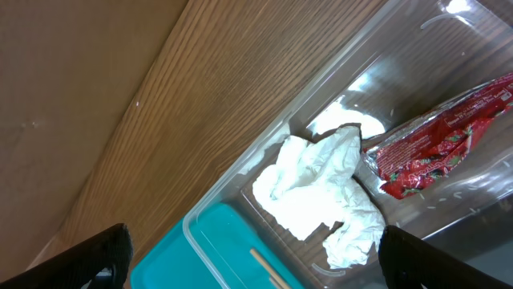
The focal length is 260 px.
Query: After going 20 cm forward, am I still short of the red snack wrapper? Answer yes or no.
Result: no
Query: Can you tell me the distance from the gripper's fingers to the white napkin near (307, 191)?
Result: 17.3 cm
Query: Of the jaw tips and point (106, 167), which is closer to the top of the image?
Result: point (106, 167)
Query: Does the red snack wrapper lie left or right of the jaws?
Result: right
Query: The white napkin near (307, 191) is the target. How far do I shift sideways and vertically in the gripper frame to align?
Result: right by 5.2 cm, down by 8.0 cm
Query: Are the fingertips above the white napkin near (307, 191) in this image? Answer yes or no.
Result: no
